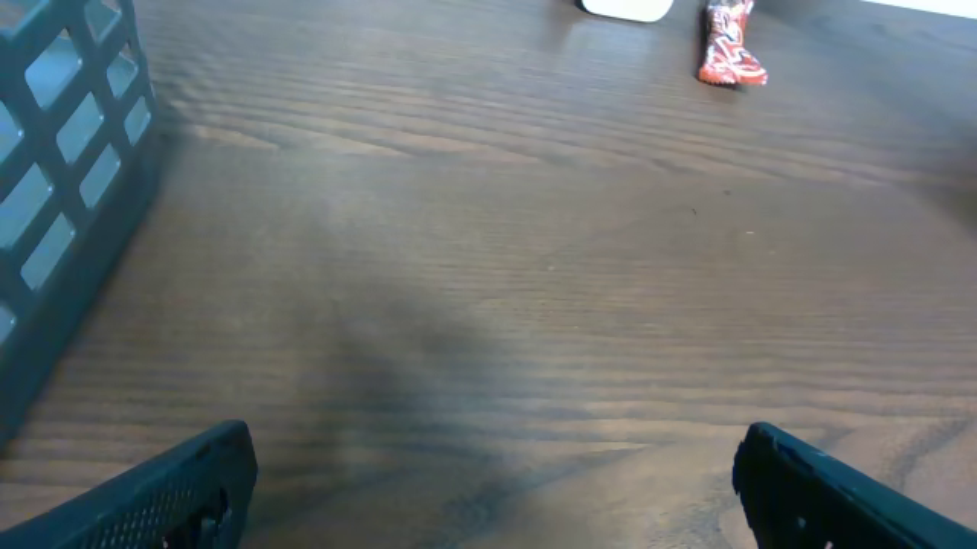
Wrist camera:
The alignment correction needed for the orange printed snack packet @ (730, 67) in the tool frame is 20.1 cm right and 4.7 cm up.
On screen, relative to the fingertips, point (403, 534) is lower.
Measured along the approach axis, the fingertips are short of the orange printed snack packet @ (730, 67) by 38.0 cm.
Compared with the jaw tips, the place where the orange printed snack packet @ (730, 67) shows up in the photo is higher.
